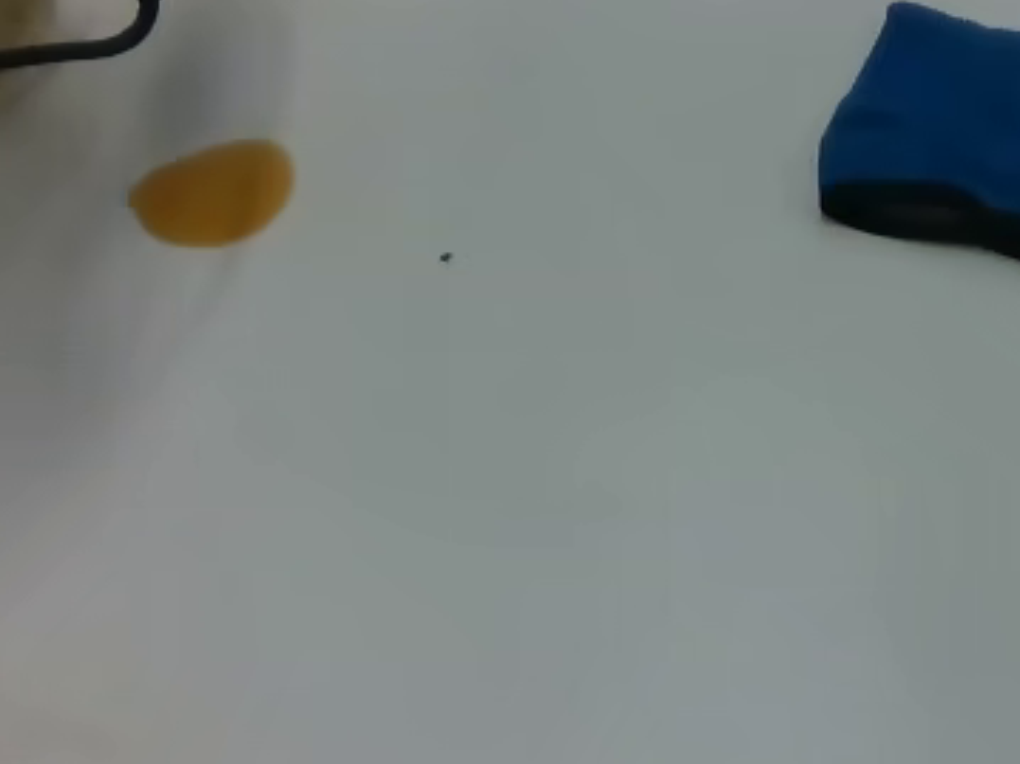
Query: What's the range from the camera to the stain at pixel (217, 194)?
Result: 62.5 centimetres
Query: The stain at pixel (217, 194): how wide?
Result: 5.6 centimetres
